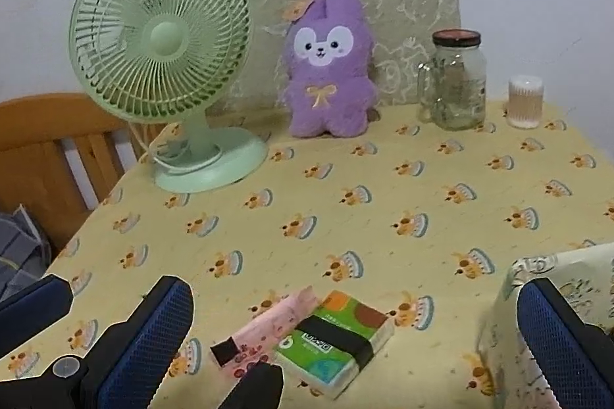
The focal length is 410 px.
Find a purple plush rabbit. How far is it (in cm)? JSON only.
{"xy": [330, 92], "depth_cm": 57.6}
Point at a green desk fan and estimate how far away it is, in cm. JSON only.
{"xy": [161, 20], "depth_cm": 36.3}
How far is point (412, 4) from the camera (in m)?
0.616
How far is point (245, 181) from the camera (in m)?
0.518
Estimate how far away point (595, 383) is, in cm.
6.4
